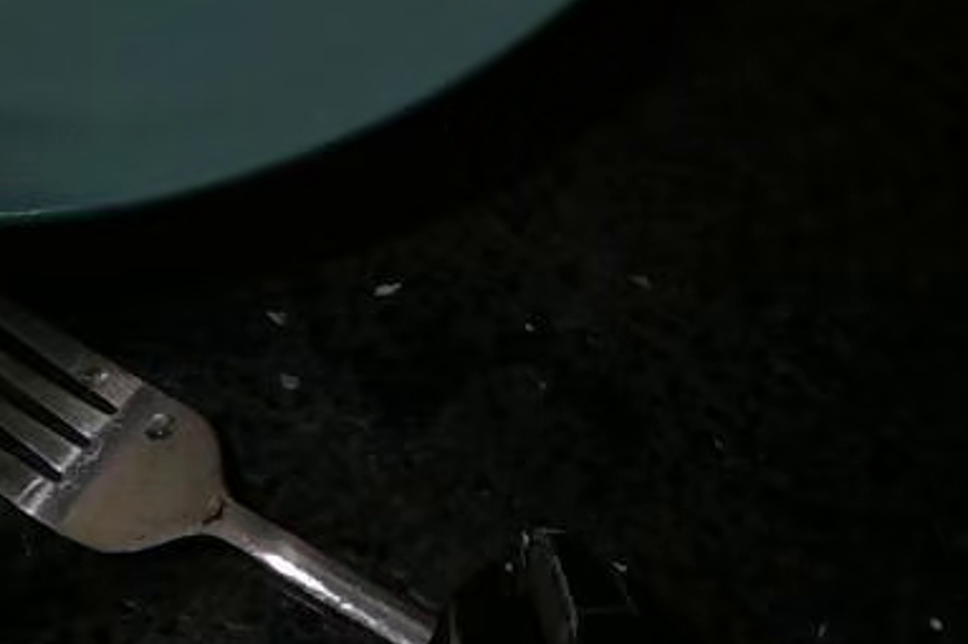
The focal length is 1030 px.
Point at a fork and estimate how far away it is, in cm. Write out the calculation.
Location: (77, 440)
Edges: (91, 547), (178, 402)
Apparent span = sqrt((178 - 91)^2 + (547 - 402)^2) = 169 px
Actual span ≈ 2.1 cm
Depth = focal length * actual span / apparent span = 1030 * 2.1 / 169 = 12.8 cm
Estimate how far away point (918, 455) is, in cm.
12.2
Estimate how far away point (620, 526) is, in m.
0.114
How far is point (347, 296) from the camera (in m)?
0.140
